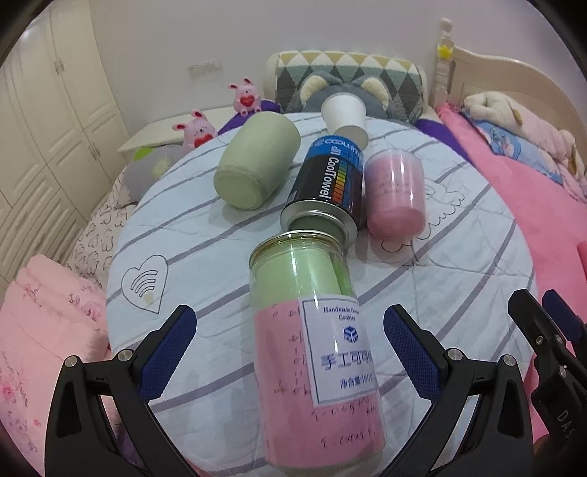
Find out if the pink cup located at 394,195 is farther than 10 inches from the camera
No
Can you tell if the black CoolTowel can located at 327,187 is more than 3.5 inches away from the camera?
Yes
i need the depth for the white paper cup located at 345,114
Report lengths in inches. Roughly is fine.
Depth: 11 inches.
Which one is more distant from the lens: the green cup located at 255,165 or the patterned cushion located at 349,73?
The patterned cushion is further away.
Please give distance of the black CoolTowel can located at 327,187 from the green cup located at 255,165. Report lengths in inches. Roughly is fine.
Just about 3 inches.
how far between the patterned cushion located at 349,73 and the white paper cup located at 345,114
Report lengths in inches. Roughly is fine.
About 29 inches apart.
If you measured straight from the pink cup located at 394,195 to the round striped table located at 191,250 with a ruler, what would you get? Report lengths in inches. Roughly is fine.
Best guess: 8 inches.
